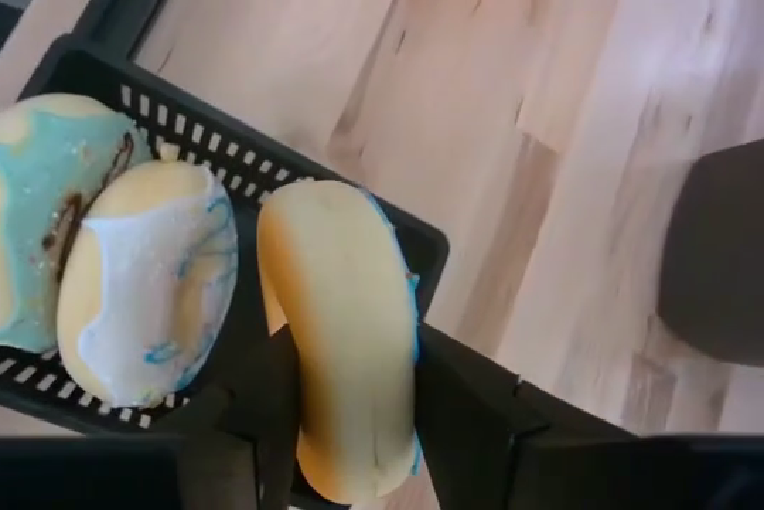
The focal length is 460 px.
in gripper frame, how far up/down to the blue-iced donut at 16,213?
up by 2.7 centimeters
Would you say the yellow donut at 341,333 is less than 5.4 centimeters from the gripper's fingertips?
yes
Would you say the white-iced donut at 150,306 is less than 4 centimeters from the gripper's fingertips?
no
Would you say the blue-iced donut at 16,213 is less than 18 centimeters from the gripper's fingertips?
yes
